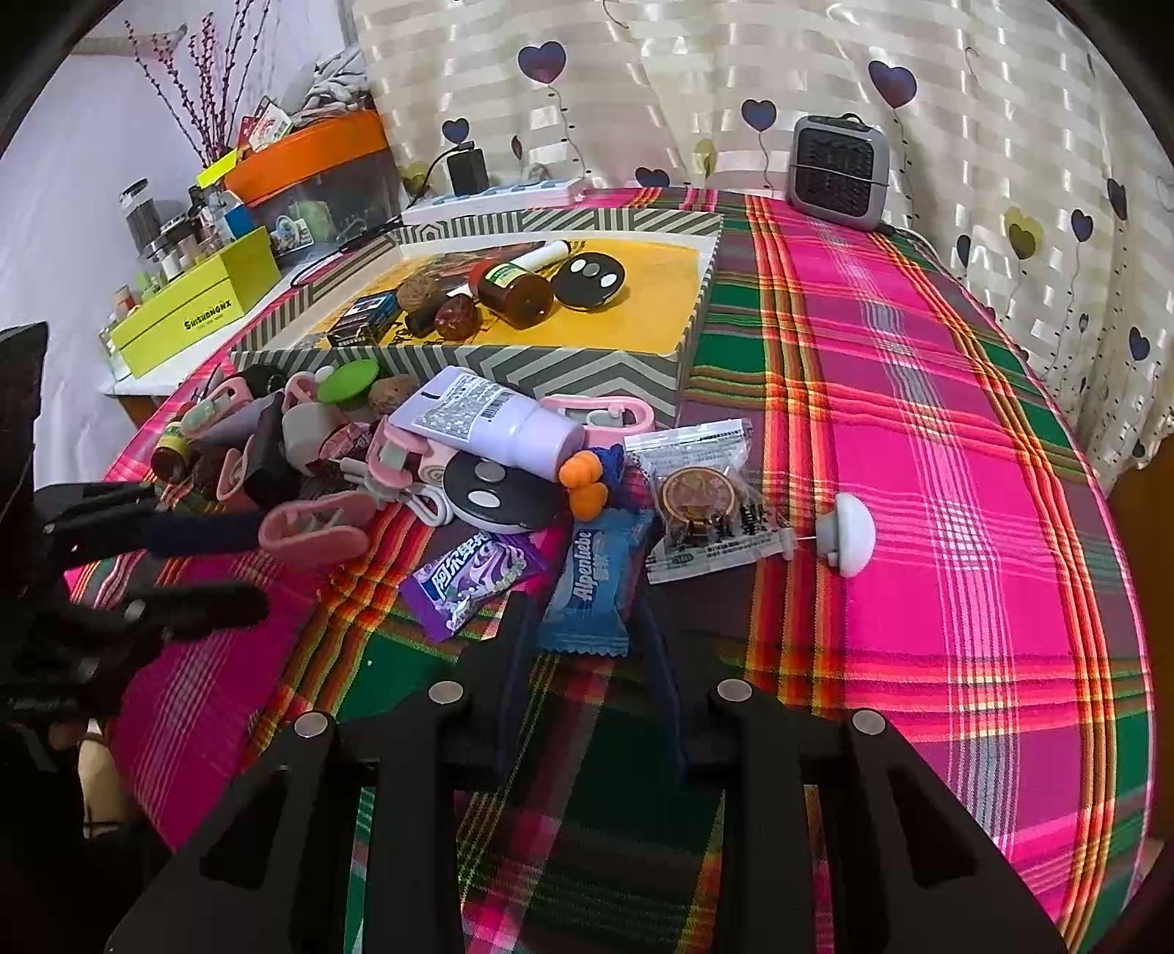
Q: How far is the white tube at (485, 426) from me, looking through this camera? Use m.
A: 0.146 metres
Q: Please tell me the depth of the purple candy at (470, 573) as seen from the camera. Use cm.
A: 13.4 centimetres
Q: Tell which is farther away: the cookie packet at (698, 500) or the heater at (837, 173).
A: the heater
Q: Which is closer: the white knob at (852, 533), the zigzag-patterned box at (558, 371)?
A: the white knob
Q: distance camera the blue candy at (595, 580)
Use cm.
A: 12.8 centimetres
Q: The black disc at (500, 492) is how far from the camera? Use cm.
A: 14.2 centimetres
